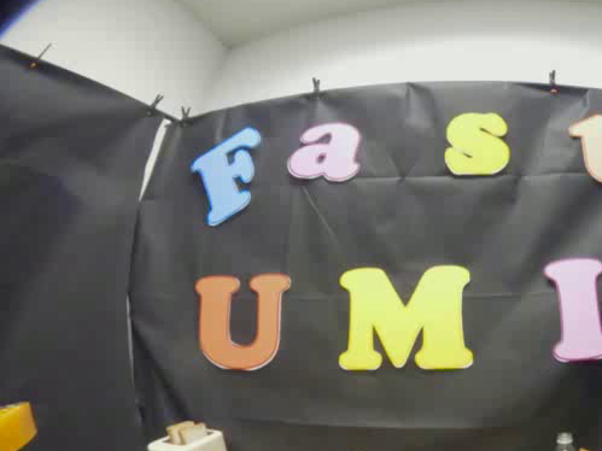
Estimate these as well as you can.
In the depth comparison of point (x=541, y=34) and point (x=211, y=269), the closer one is point (x=211, y=269).
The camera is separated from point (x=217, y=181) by 1.40 metres.
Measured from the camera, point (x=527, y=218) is 0.98 metres away.
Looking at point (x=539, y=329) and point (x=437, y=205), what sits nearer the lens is point (x=539, y=329).
